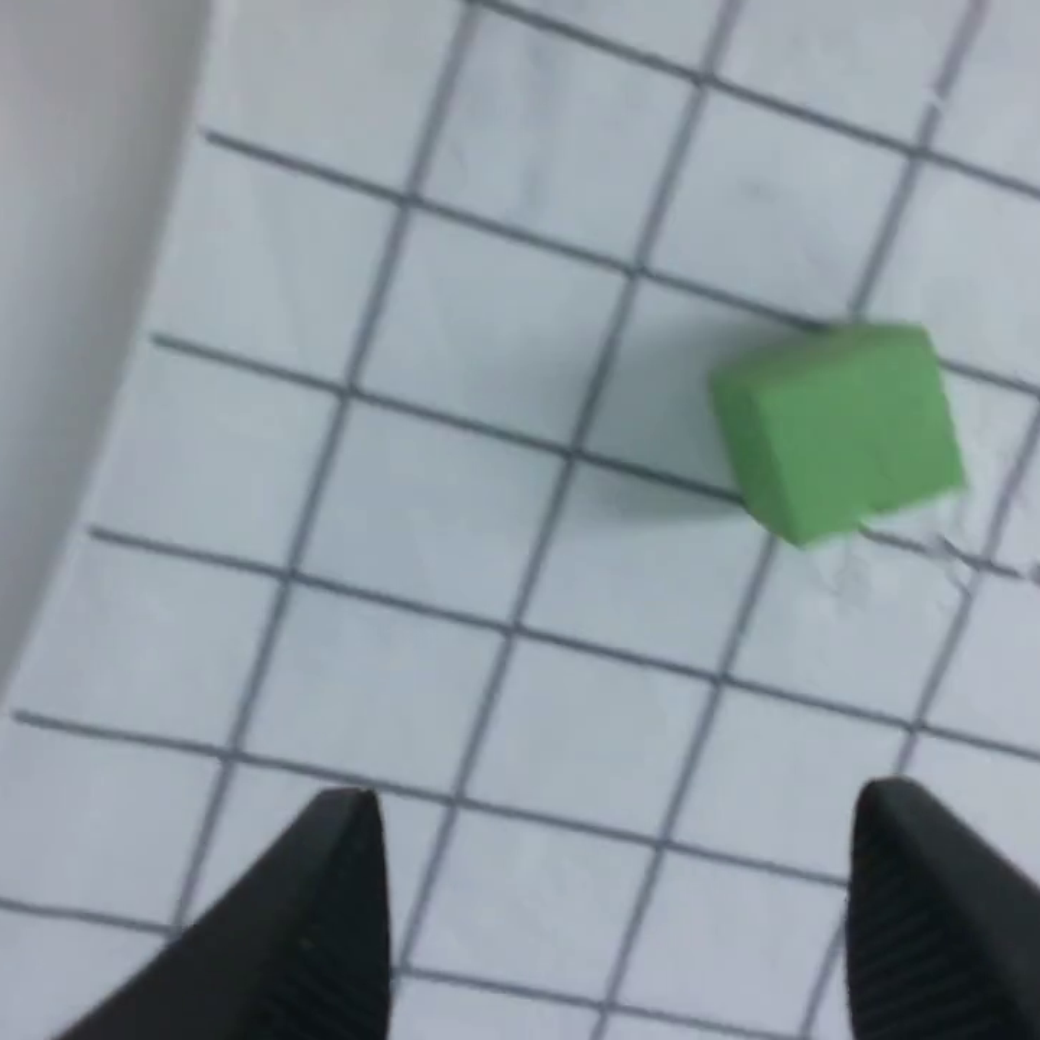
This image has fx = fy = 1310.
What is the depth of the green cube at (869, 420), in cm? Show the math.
Physical size ≈ 4.4 cm
Edge pixels: (732, 464), (945, 396)
Size in pixels = √((945 − 732)² + (464 − 396)²) = 224 px
Depth = focal length × physical size / size in pixels = 1310 × 4.4 / 224 = 25.7 cm
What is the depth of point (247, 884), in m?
0.096
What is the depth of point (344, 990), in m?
0.102
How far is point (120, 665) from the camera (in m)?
0.267
